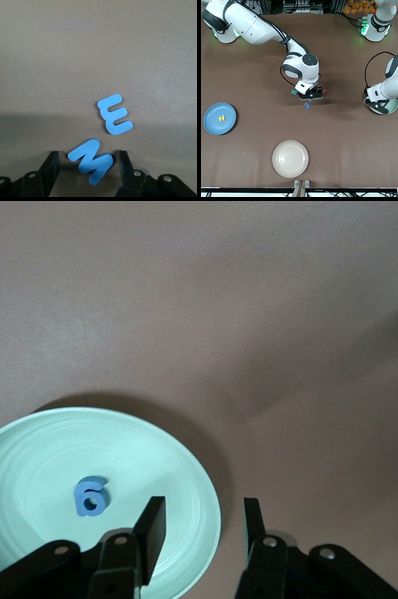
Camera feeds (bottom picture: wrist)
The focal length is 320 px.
Q: How far away is the round pale mint-green plate seen at (31, 450) from the hand's fingertips?
1. 8.6 cm 2. 16.2 cm
A: 2
